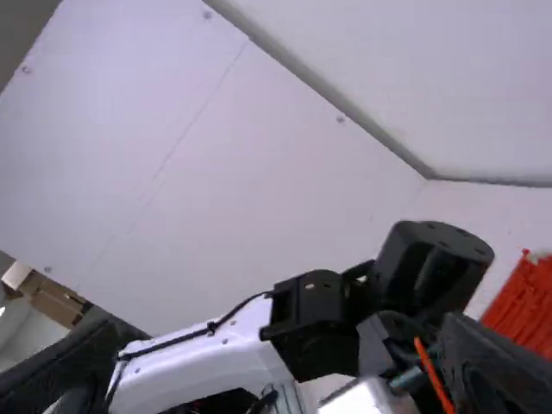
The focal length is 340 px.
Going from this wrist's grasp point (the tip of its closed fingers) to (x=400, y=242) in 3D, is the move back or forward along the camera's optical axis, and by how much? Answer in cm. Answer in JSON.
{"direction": "forward", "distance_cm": 15.3}

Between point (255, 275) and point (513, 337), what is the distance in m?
0.581

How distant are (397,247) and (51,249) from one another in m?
0.864

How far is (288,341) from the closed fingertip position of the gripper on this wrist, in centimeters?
17.5

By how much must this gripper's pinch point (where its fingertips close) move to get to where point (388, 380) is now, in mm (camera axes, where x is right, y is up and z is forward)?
(56, -51, 75)

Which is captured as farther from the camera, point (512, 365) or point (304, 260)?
point (304, 260)

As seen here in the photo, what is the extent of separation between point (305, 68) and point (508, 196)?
1.808ft

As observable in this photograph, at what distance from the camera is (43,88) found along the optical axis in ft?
2.555

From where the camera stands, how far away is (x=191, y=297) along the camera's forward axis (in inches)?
34.90

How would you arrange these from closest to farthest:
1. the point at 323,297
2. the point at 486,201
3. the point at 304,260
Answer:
1. the point at 323,297
2. the point at 486,201
3. the point at 304,260

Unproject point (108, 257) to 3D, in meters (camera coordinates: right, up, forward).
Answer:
(-0.423, -0.116, 0.843)

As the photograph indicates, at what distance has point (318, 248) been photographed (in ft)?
3.014

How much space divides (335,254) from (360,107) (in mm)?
393

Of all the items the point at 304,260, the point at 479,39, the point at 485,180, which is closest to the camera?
the point at 479,39

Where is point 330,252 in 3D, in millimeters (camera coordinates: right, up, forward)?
(146, -113, 925)

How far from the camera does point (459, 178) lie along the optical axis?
850mm

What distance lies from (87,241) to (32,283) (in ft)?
7.898

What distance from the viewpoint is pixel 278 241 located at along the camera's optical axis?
901 mm

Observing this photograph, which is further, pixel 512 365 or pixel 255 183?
pixel 255 183

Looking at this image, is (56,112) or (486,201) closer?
(486,201)

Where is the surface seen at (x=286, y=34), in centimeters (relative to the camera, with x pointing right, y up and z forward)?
(2.2, 40.9, 78.2)

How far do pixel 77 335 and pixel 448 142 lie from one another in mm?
797

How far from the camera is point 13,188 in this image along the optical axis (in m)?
0.796

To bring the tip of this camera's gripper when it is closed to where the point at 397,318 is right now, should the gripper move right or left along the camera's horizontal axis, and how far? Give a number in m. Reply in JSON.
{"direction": "right", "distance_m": 0.071}

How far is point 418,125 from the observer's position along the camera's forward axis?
2.462 feet

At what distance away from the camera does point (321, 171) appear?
896 mm

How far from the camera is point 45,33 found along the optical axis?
0.765 metres
